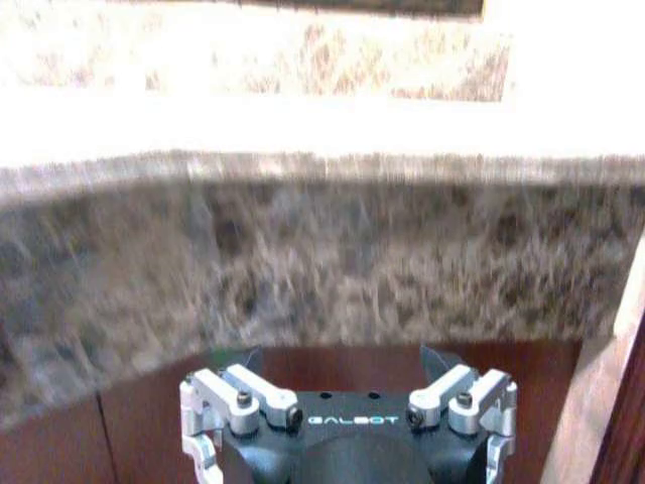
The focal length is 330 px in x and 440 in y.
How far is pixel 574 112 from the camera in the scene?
0.502m
